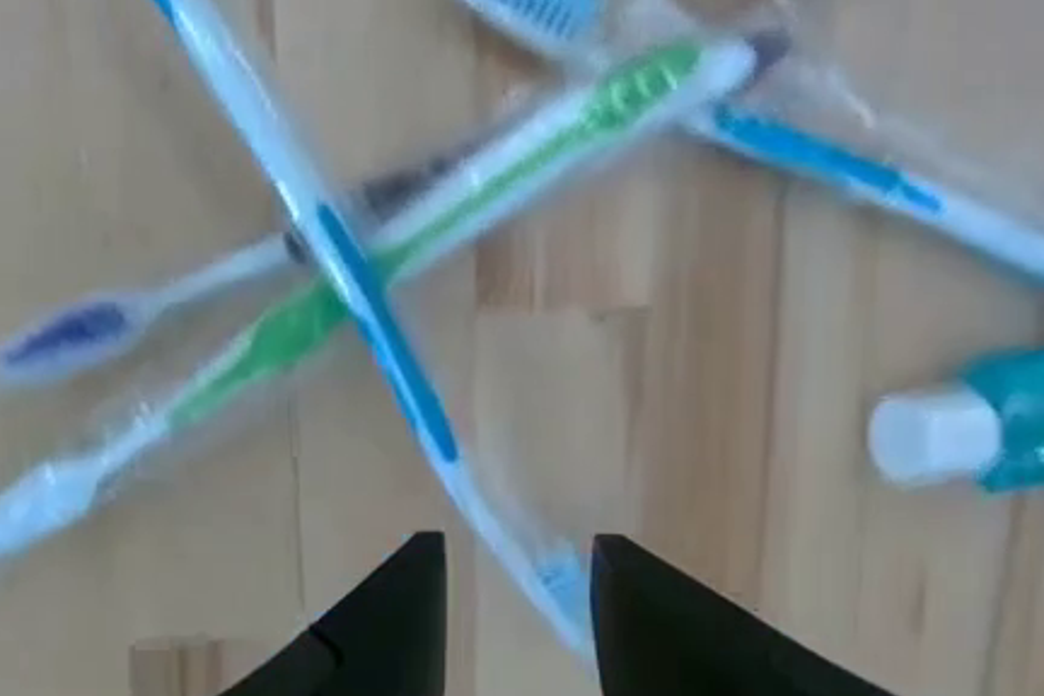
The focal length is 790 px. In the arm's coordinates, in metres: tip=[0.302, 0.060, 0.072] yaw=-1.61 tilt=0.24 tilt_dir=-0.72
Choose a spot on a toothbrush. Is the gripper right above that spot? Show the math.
Toothbrush: pixel (941, 211)
Where the gripper would land: (434, 446)
Gap right in the image ≈ 0.123 m
Gap up in the image ≈ 0.058 m
Image right, in the arm's axes = (cos(yaw), sin(yaw)) = (cos(-1.61), sin(-1.61)) = (-0.039, -0.999)
Image up, in the arm's axes = (-sin(yaw), cos(yaw)) = (0.999, -0.039)
Move = gap right × image right + gap up × image up = 0.123 × (-0.039, -0.999) + 0.058 × (0.999, -0.039) = (0.053, -0.125) m
Target = tip + move = (0.302, 0.060) + (0.053, -0.125) = (0.355, -0.065) m
Distance to move = √(0.053² + (-0.125)²) = 0.136 m
Lined up (within 0.02 m)? 0.136 ≥ 0.02, so no
